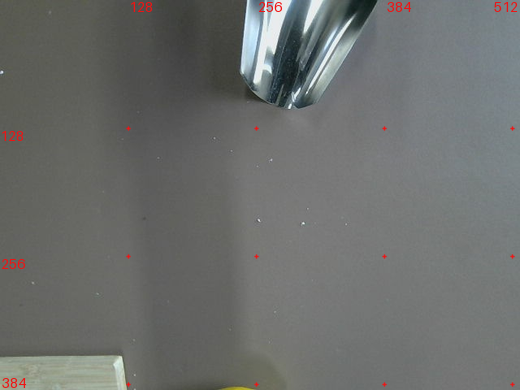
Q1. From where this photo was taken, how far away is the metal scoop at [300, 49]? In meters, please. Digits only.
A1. 0.295

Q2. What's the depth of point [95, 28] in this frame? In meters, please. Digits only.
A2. 0.333

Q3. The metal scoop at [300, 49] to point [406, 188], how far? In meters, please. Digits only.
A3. 0.149

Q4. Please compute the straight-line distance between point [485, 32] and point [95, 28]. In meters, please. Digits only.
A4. 0.333

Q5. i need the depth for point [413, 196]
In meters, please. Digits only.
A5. 0.330

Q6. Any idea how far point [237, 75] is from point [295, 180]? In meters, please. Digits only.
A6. 0.106

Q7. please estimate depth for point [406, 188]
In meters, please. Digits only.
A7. 0.329

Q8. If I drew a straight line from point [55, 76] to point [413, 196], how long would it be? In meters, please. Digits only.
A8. 0.339

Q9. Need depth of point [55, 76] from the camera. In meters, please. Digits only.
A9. 0.341

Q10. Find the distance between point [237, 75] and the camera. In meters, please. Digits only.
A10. 0.328

